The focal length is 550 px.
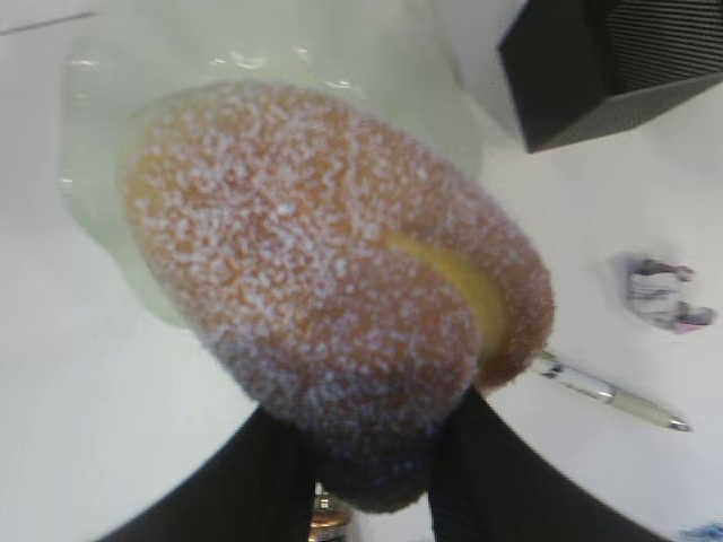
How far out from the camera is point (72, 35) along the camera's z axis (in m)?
0.35

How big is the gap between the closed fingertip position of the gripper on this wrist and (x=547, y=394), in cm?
24.7

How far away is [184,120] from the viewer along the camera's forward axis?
0.08m

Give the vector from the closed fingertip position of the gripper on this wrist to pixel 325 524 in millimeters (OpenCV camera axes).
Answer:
(-23, 117, 186)

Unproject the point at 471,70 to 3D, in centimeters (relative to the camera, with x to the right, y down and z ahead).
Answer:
(6.7, -11.2, 34.3)

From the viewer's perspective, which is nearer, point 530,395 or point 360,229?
point 360,229

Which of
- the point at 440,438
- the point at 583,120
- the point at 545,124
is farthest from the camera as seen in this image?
the point at 545,124

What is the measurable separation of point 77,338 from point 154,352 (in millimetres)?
47

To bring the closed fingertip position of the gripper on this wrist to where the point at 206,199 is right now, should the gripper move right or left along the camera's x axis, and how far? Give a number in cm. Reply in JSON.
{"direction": "left", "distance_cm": 2.4}

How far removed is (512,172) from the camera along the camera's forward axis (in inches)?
13.57

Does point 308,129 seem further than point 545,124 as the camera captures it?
No

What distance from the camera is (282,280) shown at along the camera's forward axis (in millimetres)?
77

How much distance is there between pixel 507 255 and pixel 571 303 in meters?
0.28

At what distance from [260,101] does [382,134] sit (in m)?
0.02

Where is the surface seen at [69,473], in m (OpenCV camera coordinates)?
(-0.176, 0.133, 0.336)

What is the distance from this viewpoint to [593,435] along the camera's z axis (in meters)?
0.33

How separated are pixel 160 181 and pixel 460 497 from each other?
0.07 meters

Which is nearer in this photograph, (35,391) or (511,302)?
(511,302)

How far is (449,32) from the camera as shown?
333 millimetres

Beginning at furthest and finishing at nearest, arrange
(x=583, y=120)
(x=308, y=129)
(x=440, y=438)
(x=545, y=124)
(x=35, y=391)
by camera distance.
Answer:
(x=35, y=391)
(x=545, y=124)
(x=583, y=120)
(x=440, y=438)
(x=308, y=129)

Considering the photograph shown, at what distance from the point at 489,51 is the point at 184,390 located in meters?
0.28

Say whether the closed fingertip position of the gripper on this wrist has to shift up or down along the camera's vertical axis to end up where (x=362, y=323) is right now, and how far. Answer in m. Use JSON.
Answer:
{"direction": "up", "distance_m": 0.021}

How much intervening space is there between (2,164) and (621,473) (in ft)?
1.37

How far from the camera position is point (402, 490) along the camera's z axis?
0.09 metres

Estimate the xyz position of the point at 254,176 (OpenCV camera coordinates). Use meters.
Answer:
(-0.015, -0.010, 0.076)

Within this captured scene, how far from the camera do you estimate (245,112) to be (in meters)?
0.08

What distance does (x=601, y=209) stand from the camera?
34.3cm
